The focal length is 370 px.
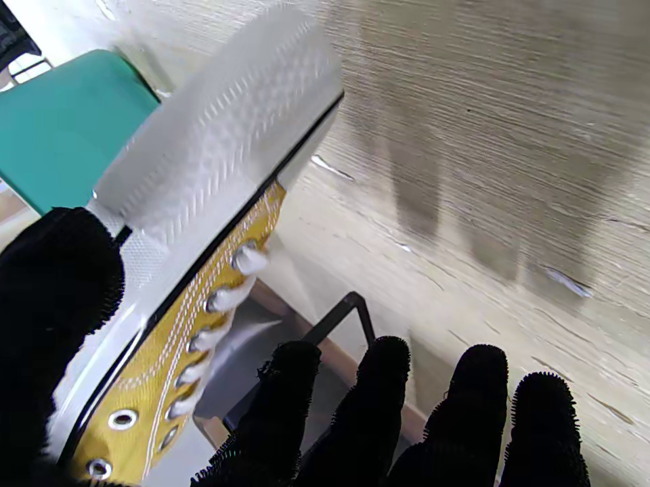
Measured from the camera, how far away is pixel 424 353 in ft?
0.996

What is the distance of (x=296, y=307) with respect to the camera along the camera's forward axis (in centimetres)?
56.5

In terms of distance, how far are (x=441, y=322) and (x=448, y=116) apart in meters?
0.152

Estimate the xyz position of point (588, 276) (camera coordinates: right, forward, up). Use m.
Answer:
(0.092, 0.129, -0.012)

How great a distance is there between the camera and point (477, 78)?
0.366 feet

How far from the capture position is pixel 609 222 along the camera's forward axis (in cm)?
11.0

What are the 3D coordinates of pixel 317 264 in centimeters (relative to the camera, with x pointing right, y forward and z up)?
(-0.8, 36.1, -2.1)

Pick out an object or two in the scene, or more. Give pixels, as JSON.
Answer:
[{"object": "white sole", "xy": [221, 143]}]

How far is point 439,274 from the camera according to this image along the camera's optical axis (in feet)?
0.671

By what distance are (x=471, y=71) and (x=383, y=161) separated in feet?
0.212

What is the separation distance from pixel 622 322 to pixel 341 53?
0.143 meters

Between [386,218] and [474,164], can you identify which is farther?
[386,218]

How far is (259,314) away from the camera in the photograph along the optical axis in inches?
22.51

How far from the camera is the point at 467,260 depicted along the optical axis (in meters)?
0.176

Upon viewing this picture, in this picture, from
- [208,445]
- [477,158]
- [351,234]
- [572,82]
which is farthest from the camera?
[208,445]

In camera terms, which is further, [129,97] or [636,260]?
[129,97]

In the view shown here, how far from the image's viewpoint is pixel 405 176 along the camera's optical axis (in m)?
0.167

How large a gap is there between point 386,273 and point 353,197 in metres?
0.066
